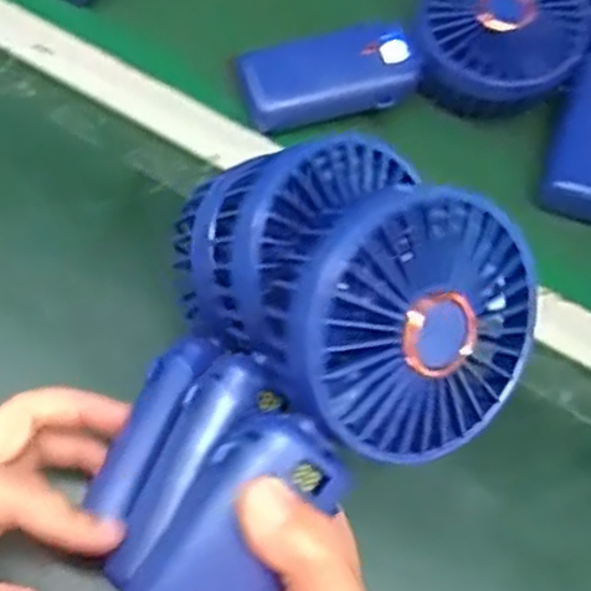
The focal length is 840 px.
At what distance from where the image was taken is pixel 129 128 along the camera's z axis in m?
0.45

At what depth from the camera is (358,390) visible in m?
0.26

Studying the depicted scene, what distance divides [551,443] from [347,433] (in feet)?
0.63

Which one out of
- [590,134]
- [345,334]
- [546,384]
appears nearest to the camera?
[345,334]

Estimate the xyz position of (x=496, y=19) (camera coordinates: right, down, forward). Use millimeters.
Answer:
(102, -142, 479)

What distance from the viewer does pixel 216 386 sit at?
0.30 meters

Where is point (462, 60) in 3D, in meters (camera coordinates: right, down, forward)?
(0.085, -0.121, 0.474)

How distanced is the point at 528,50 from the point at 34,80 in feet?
0.85

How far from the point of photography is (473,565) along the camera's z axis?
1.298 ft

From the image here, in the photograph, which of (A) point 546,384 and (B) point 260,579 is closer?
(B) point 260,579

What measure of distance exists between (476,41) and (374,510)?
0.25 m

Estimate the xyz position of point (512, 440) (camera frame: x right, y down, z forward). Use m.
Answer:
(0.103, 0.071, 0.419)

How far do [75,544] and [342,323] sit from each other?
120 millimetres

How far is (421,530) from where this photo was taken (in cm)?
39.8

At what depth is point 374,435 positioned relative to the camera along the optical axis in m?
0.27

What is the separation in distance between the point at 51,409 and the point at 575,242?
12.46 inches

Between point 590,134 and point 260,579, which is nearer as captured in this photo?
point 260,579

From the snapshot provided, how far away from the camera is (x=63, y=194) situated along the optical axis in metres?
0.43

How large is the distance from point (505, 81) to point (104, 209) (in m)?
0.22

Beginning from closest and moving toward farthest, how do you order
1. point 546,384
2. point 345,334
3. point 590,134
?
point 345,334
point 546,384
point 590,134

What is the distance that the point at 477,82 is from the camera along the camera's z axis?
1.555 ft

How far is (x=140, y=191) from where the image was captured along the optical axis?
17.23 inches
